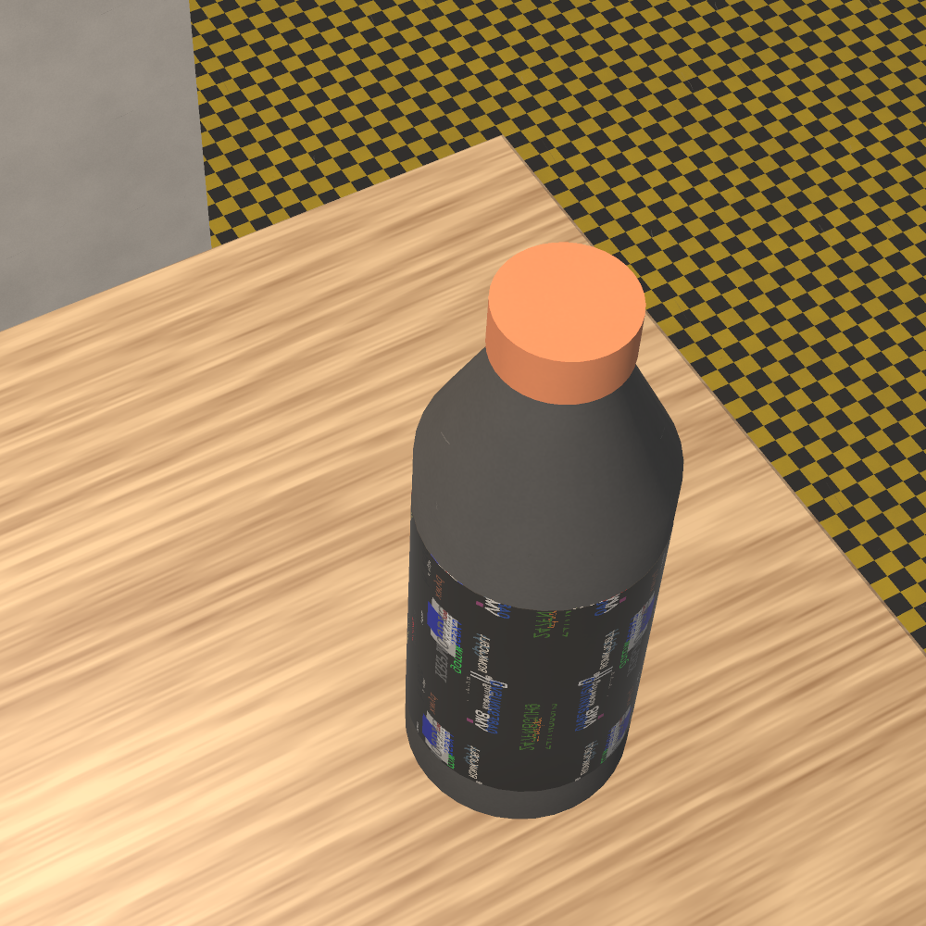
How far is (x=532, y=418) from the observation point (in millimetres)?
396

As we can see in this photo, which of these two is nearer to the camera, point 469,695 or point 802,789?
point 469,695

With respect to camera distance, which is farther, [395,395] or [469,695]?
[395,395]

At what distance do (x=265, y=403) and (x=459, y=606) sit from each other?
159 mm

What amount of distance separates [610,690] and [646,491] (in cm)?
6.9

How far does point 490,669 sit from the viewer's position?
0.45 m

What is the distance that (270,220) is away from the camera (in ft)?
5.08

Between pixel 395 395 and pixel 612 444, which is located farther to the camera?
pixel 395 395

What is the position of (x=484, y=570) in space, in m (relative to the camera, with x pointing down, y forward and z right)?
(0.022, 0.418, 0.004)

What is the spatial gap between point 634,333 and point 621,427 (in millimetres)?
25

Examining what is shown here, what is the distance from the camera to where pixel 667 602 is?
541 millimetres

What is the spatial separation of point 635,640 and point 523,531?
5.9 cm

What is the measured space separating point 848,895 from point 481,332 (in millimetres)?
195

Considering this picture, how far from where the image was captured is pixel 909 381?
1.48 meters

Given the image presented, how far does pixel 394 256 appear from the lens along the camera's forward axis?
0.61 m

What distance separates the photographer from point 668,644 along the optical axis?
1.750 ft

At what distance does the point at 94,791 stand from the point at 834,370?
105.6 centimetres

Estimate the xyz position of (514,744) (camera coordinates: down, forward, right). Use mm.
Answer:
(65, 471, 12)

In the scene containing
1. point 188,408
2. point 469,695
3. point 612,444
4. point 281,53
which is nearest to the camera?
point 612,444

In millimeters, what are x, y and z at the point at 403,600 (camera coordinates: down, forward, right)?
(36, 539, -16)

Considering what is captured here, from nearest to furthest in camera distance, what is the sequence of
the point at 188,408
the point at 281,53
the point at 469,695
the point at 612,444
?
the point at 612,444
the point at 469,695
the point at 188,408
the point at 281,53

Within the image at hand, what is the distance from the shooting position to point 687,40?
1686mm

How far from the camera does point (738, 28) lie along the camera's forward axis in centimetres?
169.7
